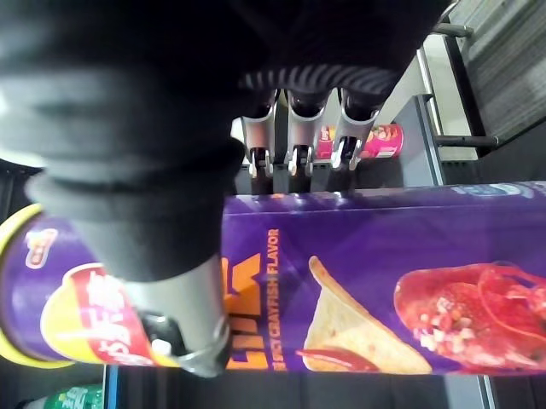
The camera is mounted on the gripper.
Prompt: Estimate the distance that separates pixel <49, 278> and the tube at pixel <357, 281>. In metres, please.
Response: 0.115 metres

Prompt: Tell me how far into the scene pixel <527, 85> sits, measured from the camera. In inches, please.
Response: 26.2 inches

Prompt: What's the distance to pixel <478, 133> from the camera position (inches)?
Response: 31.2 inches

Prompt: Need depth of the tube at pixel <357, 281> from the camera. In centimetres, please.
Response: 8.7 centimetres

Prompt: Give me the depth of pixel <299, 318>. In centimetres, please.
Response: 8.8 centimetres

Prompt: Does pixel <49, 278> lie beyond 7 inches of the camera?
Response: No

